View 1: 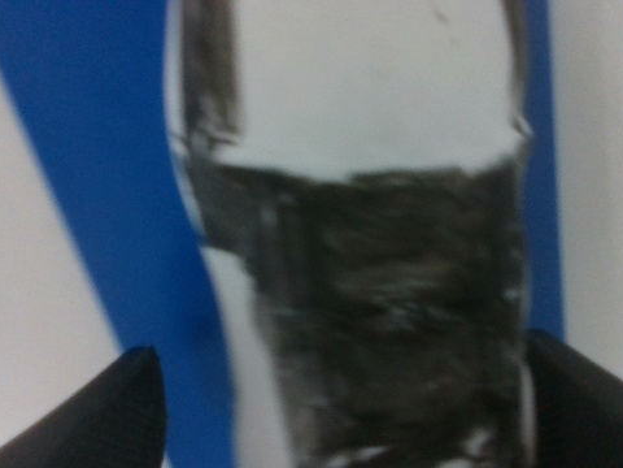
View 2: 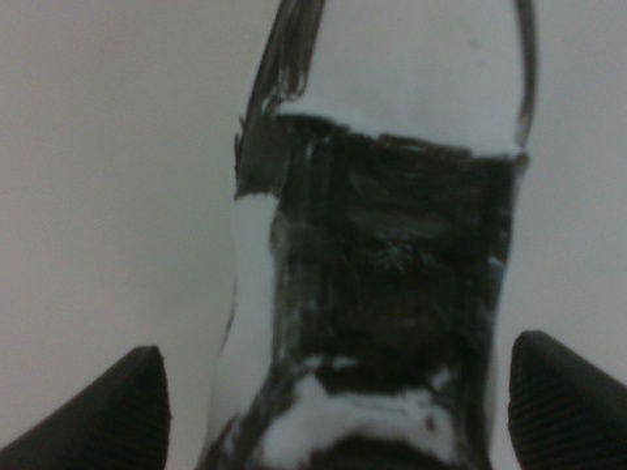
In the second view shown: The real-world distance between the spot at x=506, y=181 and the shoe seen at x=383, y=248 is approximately 56 mm.
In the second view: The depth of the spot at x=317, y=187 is 84 mm.
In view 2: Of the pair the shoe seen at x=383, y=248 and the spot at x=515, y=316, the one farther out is the spot at x=515, y=316.
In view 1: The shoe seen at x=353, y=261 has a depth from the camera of 87 mm.
